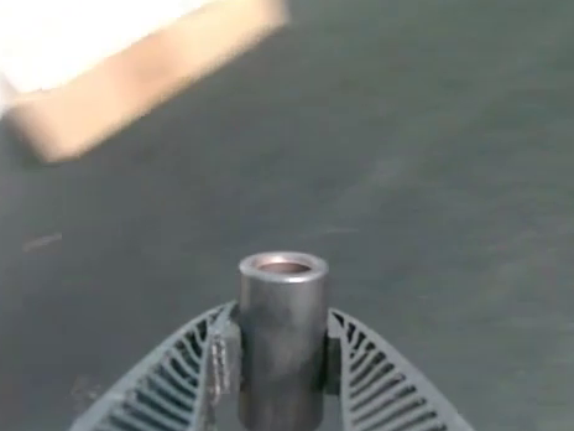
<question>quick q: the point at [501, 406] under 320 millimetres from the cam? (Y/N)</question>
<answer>Y</answer>
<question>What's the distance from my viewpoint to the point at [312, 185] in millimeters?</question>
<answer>322 millimetres</answer>
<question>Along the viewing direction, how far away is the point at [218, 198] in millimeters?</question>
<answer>335 millimetres</answer>
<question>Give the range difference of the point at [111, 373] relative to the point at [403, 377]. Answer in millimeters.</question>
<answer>177 millimetres</answer>
